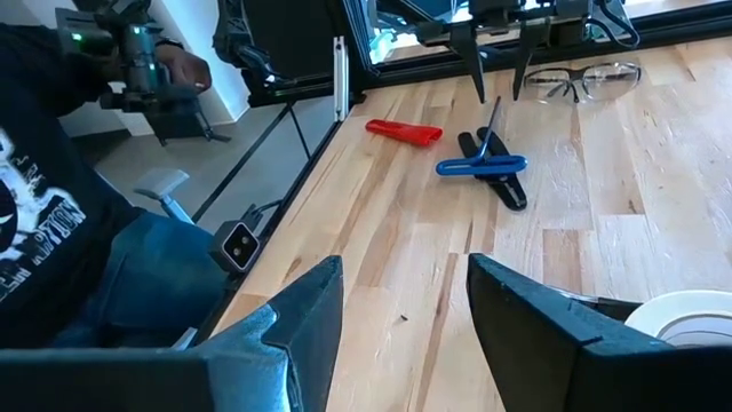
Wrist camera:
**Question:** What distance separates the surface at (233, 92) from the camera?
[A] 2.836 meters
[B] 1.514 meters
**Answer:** A

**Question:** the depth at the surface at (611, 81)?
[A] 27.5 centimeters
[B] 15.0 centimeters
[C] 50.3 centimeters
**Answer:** C

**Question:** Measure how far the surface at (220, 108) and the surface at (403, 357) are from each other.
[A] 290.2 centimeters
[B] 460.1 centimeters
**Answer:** A

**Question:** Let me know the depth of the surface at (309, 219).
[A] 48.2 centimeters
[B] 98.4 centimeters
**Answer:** A

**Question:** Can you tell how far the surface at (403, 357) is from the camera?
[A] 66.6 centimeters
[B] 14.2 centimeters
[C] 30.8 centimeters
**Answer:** C

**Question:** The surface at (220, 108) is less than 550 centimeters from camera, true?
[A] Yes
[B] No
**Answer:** A

